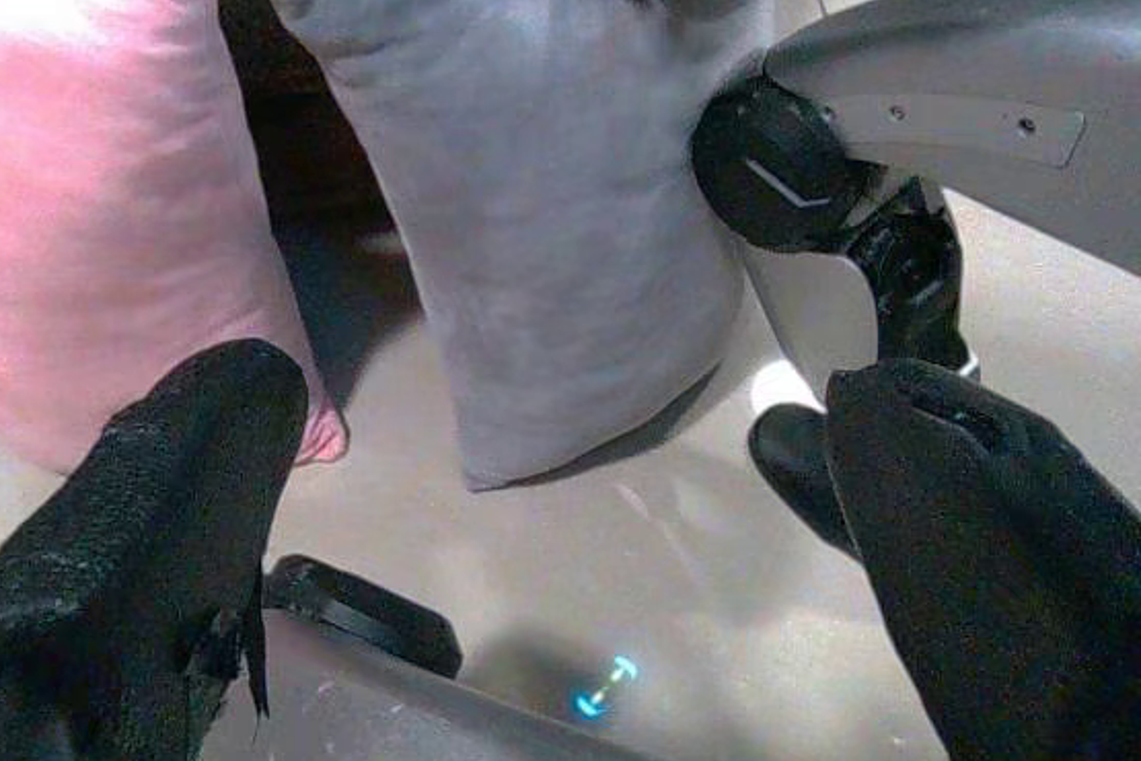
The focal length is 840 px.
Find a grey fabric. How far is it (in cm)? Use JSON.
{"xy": [521, 99], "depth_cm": 37.9}
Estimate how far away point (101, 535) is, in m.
0.062
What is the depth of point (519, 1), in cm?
35.5
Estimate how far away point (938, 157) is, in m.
0.325
